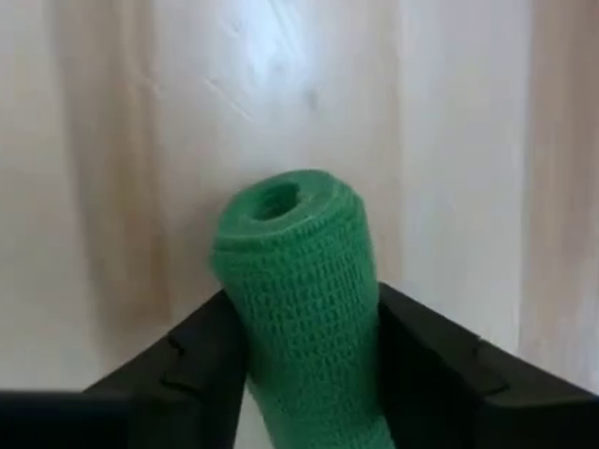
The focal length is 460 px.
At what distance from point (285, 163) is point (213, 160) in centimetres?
1.9

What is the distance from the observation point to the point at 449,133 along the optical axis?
0.137 m

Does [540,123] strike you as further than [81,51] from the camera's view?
Yes

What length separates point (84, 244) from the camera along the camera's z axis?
107 mm

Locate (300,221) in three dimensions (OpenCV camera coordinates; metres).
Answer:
(0.000, -0.001, 0.081)

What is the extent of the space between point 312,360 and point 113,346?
0.186 feet

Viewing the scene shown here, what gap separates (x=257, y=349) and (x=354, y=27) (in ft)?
0.281

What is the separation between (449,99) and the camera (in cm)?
13.5

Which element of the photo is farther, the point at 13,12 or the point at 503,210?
the point at 503,210

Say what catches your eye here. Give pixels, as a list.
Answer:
- green mesh bandage roll (305, 303)

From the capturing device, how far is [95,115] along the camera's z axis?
103 millimetres

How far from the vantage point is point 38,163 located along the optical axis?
0.330 feet

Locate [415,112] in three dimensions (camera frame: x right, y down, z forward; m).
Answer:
(0.032, -0.031, 0.132)

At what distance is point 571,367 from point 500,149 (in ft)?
0.283

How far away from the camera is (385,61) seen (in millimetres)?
126

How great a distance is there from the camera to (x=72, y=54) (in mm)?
99

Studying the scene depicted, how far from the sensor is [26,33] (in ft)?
0.312

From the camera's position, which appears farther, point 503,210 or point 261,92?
point 503,210
